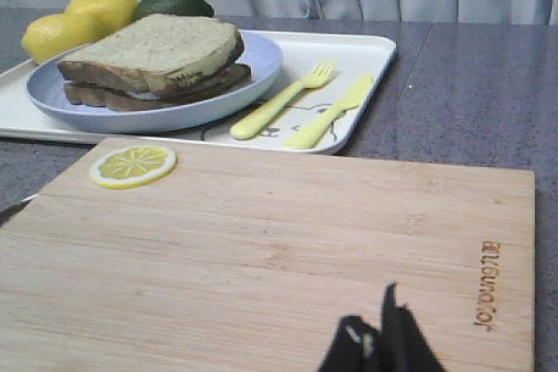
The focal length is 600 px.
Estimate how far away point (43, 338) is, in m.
0.30
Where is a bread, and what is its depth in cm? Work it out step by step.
Position in the image: (163, 53)
Opposite edges: (78, 49), (235, 60)
Apparent size = √((235 − 78)² + (60 − 49)²) = 157 px
Real size ≈ 13.8 cm
Distance from the camera = focal length × real size / apparent size = 600 × 13.8 / 157 = 52.7 cm
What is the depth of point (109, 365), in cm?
28.0
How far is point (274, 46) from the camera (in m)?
0.59
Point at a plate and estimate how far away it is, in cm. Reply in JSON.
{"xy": [263, 55], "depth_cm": 61.4}
